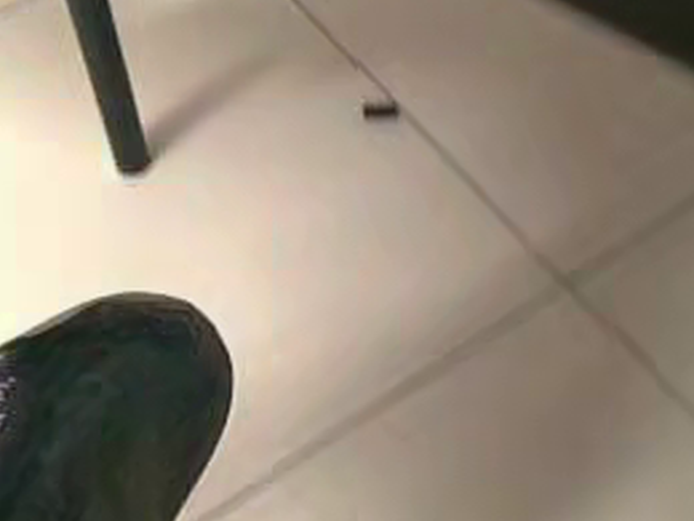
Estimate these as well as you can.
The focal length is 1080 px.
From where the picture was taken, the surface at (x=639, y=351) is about 81.7 centimetres away.
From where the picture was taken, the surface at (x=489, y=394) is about 81.8 centimetres away.
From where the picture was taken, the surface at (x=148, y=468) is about 8.7 centimetres away.
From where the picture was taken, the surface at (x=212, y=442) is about 10.3 centimetres away.
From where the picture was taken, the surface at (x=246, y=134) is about 94.2 centimetres away.
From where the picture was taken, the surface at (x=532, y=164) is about 90.5 centimetres away.
